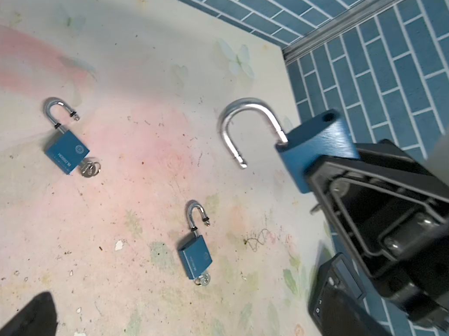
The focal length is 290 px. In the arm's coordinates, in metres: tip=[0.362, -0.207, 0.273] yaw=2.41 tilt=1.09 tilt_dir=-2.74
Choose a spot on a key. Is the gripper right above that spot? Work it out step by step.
Key: at (90, 169)
Where the gripper would land: (8, 296)
Offset right in the picture ≈ 0.056 m
Offset up in the picture ≈ 0.127 m
Picture right, in the arm's axes = (cos(yaw), sin(yaw)) = (cos(2.41), sin(2.41)) = (-0.744, 0.668)
Picture up, in the arm's axes = (-sin(yaw), cos(yaw)) = (-0.668, -0.744)
Move = offset right * picture right + offset up * picture up = 0.056 * (-0.744, 0.668) + 0.127 * (-0.668, -0.744) = (-0.127, -0.057) m
New position = tip + move = (0.362, -0.207) + (-0.127, -0.057) = (0.235, -0.264) m
Length of the move = sqrt((-0.127)^2 + (-0.057)^2) = 0.139 m
Lined up (within 0.02 m)? 0.139 >= 0.02, so no
